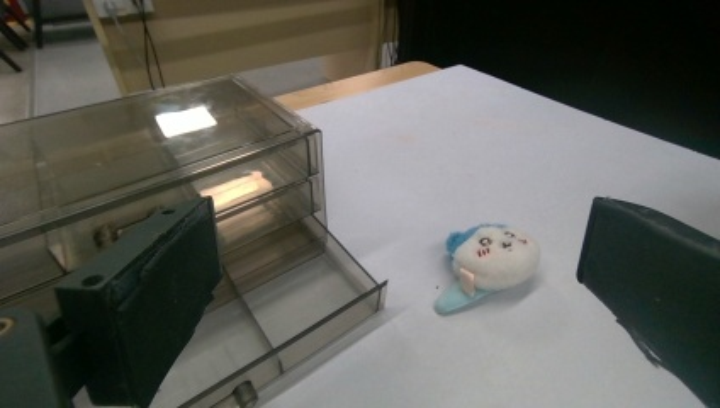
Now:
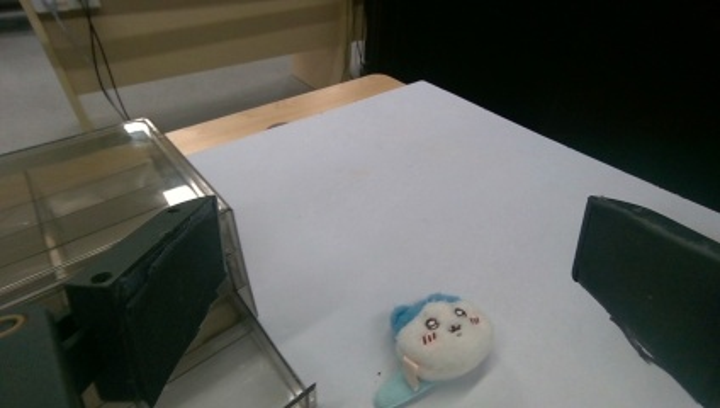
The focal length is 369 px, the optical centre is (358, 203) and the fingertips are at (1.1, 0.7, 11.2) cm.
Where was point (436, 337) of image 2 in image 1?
[490, 251]
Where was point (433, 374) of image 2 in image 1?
[488, 282]
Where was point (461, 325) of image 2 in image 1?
[511, 243]
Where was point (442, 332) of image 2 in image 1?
[495, 247]
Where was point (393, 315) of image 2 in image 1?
[448, 240]
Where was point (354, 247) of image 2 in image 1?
[407, 194]
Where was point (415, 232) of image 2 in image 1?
[462, 183]
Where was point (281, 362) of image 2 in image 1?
[357, 269]
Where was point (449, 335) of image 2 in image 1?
[501, 250]
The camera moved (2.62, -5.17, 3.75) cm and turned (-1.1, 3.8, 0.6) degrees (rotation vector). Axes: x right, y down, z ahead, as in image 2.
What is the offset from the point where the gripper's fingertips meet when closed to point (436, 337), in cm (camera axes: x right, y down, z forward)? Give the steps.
Match in image 1: (490, 251)
Lens distortion: small
Without the rotation = (490, 251) rotated by (1.1, -3.8, -0.6) degrees = (463, 242)
Disparity in y = 242 - 337 = -95 px
Pixels from centre = 242 - 203 = 39 px
Depth = (focal length * move down - pixels from centre * move ahead) / disparity = (369 * (-5.17) - 39 * 3.75) / (-95) = (-1907.73 - 146.25) / (-95) = -2053.98 / (-95) = 21.6 cm
Right of the camera = (x - centre x) * depth / focal length = (436 - 358) * 21.6 / 369 = 4.6 cm
Down from the camera = (y - centre y) * depth / focal length = (337 - 203) * 21.6 / 369 = 7.8 cm
Offset = (right, down, depth) - fingertips = (4.6, 7.8, 21.6) - (1.1, 0.7, 11.2) = (3.5, 7.1, 10.4) cm
Would closing now pinch that exact spot? no
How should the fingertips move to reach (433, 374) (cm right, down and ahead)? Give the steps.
Match in image 1: (488, 282)
Lens distortion: small
Without the rotation = (488, 282) rotated by (1.1, -3.8, -0.6) degrees = (461, 272)
Disparity in y = 272 - 374 = -102 px
Pixels from centre = 272 - 203 = 69 px
Depth = (focal length * move down - pixels from centre * move ahead) / disparity = (369 * (-5.17) - 69 * 3.75) / (-102) = (-1907.73 - 258.75) / (-102) = -2166.48 / (-102) = 21.2 cm
Right of the camera = (x - centre x) * depth / focal length = (433 - 358) * 21.2 / 369 = 4.3 cm
Down from the camera = (y - centre y) * depth / focal length = (374 - 203) * 21.2 / 369 = 9.8 cm
Offset = (right, down, depth) - fingertips = (4.3, 9.8, 21.2) - (1.1, 0.7, 11.2) = (3.2, 9.1, 10.0) cm
Would closing now pinch that exact spot? no
